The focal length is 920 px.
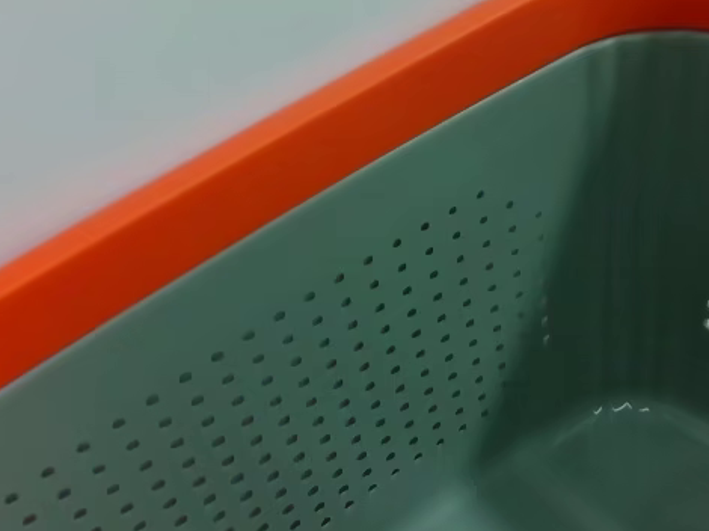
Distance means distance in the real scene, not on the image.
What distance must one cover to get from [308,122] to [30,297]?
75mm

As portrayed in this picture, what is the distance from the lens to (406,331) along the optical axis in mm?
282

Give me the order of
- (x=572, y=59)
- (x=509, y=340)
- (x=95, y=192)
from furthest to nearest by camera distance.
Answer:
(x=509, y=340), (x=572, y=59), (x=95, y=192)

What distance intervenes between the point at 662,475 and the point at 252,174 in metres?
0.21

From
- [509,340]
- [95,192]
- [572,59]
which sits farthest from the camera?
[509,340]

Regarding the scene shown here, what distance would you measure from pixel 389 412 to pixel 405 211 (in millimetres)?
78

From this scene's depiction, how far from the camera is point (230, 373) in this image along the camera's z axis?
0.25 metres

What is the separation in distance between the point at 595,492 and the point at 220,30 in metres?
0.22

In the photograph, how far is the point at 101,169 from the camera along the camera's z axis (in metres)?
0.21

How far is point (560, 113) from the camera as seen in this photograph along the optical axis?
0.874 ft

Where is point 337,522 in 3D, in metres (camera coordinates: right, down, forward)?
(-0.006, 0.089, 0.316)

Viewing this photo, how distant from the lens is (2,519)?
0.23 m

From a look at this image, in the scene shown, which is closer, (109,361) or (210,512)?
(109,361)

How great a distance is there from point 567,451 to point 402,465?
0.239ft

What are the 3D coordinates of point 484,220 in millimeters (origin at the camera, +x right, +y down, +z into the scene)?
(39, -13, 275)

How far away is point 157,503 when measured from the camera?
0.26m

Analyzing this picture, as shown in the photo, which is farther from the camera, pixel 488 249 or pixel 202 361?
pixel 488 249

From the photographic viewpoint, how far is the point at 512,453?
35.2 cm

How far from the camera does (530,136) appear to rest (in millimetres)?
266

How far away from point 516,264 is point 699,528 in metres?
0.12

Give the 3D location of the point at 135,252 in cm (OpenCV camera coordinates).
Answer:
(-5.0, -0.3, 21.1)

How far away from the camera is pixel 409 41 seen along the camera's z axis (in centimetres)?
23.7
